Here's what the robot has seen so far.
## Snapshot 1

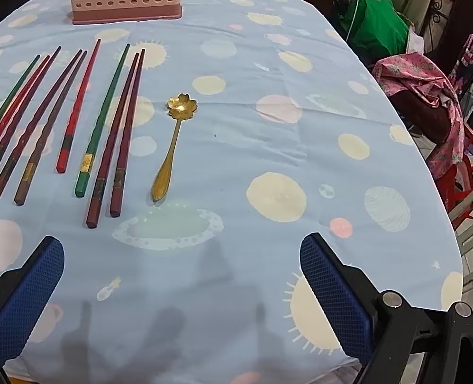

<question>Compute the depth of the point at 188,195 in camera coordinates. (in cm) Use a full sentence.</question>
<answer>Looking through the camera, the point at 188,195 is about 21.8 cm away.</answer>
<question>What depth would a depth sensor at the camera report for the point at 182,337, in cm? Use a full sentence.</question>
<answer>The camera depth at the point at 182,337 is 16.1 cm.</answer>
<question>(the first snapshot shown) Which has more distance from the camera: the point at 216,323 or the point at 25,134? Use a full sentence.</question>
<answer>In terms of distance to the camera, between the point at 25,134 and the point at 216,323 the larger belongs to the point at 25,134.</answer>
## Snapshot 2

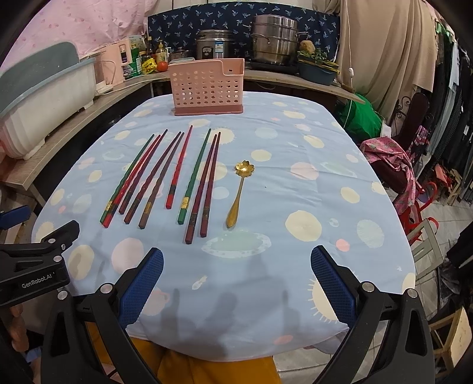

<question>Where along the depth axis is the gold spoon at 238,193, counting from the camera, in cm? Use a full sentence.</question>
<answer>The distance between the lens and the gold spoon at 238,193 is 25.2 cm.</answer>
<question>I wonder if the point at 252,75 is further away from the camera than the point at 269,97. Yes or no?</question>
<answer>Yes</answer>
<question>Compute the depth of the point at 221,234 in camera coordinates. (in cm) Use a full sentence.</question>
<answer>The depth of the point at 221,234 is 20.9 cm.</answer>
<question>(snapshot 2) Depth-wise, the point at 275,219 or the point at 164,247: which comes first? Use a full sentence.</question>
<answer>The point at 275,219 and the point at 164,247 differ in depth, and the closer of them is the point at 164,247.</answer>
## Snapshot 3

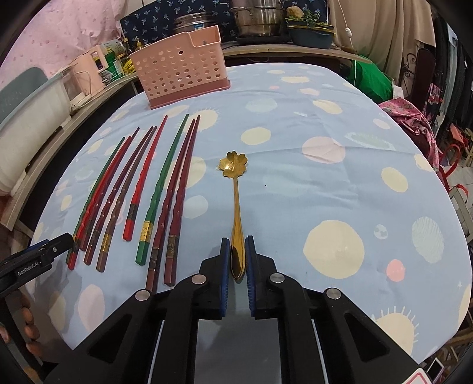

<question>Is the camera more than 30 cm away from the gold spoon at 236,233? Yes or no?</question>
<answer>No</answer>
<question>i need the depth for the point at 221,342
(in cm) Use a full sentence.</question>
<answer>As far as I can tell, the point at 221,342 is 9.0 cm from the camera.</answer>
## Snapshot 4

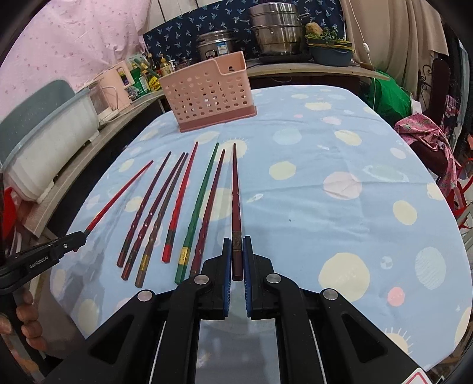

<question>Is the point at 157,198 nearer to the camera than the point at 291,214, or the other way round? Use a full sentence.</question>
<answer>Of the point at 291,214 and the point at 157,198, nearest the camera position is the point at 291,214.</answer>
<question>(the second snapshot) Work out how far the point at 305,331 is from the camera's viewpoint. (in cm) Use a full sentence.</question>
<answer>The camera depth at the point at 305,331 is 13.4 cm.</answer>
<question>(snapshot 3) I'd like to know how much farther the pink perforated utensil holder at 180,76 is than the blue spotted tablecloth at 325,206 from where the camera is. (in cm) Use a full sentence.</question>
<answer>Depth-wise, the pink perforated utensil holder at 180,76 exceeds the blue spotted tablecloth at 325,206 by 15.8 cm.</answer>
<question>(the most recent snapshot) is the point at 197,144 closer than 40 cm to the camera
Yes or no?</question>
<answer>Yes</answer>
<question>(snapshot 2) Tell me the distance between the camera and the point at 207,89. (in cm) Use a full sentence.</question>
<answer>The camera's distance to the point at 207,89 comes out to 38.7 cm.</answer>
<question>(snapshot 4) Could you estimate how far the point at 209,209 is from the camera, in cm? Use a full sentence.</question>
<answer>The point at 209,209 has a depth from the camera of 21.2 cm.</answer>
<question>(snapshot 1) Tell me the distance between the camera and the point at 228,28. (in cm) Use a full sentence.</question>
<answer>The distance between the lens and the point at 228,28 is 39.2 cm.</answer>
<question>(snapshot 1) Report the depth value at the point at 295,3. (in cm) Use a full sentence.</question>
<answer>The range from the camera to the point at 295,3 is 54.1 cm.</answer>
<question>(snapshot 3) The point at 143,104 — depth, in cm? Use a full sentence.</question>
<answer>The z-distance from the camera to the point at 143,104 is 39.5 cm.</answer>
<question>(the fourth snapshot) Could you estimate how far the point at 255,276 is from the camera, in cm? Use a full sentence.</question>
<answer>Seen from the camera, the point at 255,276 lies at a depth of 7.9 cm.</answer>
